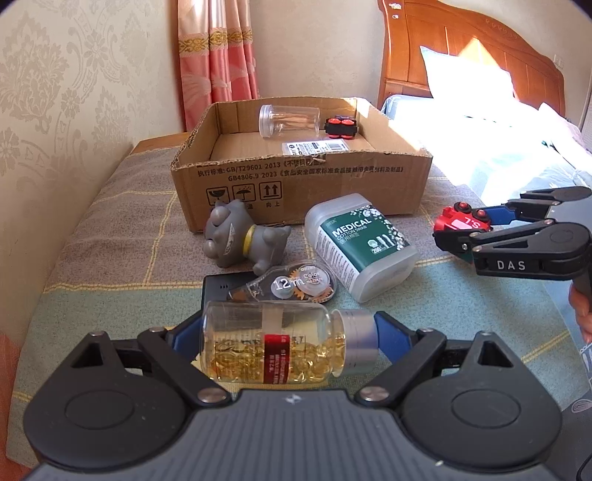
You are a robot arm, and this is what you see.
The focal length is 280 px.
Identify whichever of point (404, 41) and point (500, 279) lies farther from the camera.
Point (404, 41).
Which of these is closer to the viewer: point (136, 244) or point (398, 66)?
Point (136, 244).
Which is the more faraway one, point (299, 102) or point (274, 44)?
Point (274, 44).
Estimate the distance that separates point (299, 102) and point (500, 279). No need to be exact.
Roughly 0.39 m.
Find the depth of point (397, 49). No need to be exact.
Roughly 1.03 m.
